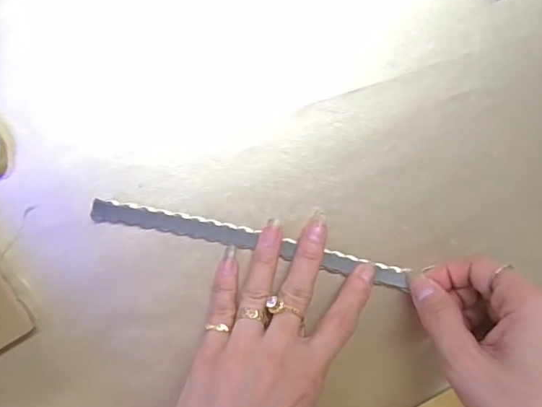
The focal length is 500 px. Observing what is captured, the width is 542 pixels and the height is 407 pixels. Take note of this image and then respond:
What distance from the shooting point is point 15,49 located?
270 millimetres

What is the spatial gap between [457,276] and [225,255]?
0.133m

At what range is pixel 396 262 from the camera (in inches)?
12.08

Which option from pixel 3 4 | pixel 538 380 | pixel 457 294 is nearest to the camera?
pixel 538 380

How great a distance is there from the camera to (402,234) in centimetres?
30.6

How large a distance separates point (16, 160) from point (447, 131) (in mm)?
248

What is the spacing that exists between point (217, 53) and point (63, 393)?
0.215 meters

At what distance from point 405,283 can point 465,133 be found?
9.8cm

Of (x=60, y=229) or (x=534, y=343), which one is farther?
(x=60, y=229)

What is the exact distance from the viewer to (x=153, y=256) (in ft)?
0.930

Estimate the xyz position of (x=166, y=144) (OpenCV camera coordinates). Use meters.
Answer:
(-0.059, -0.032, 0.284)

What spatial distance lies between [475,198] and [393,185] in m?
0.054

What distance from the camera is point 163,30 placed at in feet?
0.934

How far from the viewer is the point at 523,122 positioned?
1.037 feet

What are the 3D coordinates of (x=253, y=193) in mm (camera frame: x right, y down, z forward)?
(-10, -5, 290)

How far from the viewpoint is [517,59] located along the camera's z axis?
312 mm

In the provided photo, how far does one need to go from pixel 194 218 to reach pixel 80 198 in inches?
2.52

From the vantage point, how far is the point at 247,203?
29.0 centimetres

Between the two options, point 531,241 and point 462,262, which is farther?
point 531,241

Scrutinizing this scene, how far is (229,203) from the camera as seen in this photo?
0.946 feet

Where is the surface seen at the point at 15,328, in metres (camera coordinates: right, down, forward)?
(-0.141, 0.070, 0.268)

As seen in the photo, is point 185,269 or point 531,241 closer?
point 185,269

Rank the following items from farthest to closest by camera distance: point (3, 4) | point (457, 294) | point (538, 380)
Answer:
1. point (457, 294)
2. point (3, 4)
3. point (538, 380)
